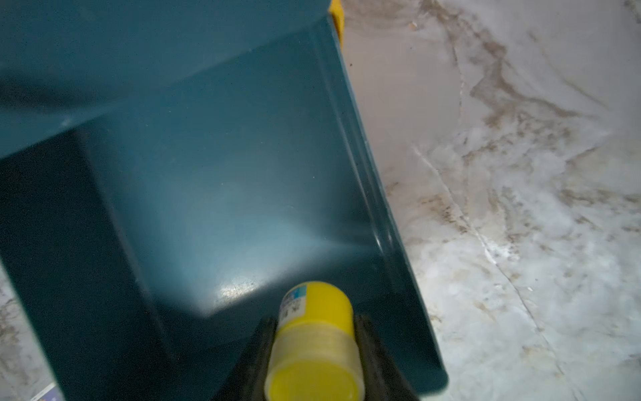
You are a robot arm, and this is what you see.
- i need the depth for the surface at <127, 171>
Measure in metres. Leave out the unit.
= 0.160
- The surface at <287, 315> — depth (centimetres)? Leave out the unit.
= 8.7
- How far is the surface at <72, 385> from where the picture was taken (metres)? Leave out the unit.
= 0.122
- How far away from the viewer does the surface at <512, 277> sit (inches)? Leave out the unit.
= 5.7
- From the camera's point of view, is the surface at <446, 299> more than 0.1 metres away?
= Yep.
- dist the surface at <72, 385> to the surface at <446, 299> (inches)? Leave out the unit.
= 8.8
